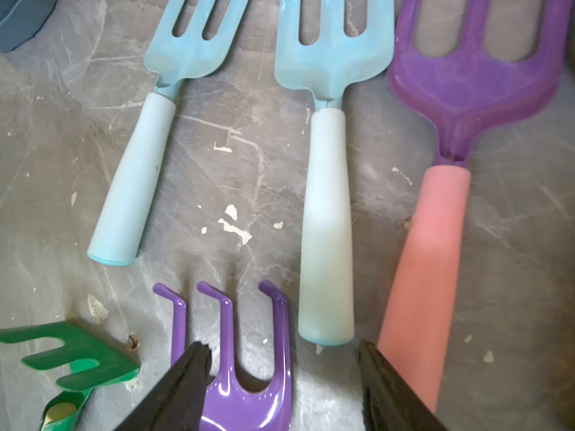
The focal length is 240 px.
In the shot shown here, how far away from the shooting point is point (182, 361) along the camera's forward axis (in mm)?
79

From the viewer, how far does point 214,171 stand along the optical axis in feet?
0.50

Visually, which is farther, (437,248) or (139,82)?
(139,82)

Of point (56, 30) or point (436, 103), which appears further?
point (56, 30)

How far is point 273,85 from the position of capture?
0.15 metres

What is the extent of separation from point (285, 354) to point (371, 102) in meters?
0.13

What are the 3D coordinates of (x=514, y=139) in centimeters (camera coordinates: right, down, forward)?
(10.5, -3.3, 11.8)

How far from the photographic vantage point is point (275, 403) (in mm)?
122

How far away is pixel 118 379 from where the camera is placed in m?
0.14

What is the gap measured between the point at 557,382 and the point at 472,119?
0.11 meters

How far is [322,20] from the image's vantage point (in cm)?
14.5

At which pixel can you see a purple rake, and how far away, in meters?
(241, 403), 0.127 meters

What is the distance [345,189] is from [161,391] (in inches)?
3.92

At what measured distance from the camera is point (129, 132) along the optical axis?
6.83 inches

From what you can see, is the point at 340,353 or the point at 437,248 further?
the point at 340,353

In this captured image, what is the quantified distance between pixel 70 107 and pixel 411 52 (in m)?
0.25

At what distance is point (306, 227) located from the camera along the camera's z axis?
0.12m

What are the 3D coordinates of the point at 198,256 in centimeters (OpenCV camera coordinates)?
(-5.5, 2.4, 14.8)
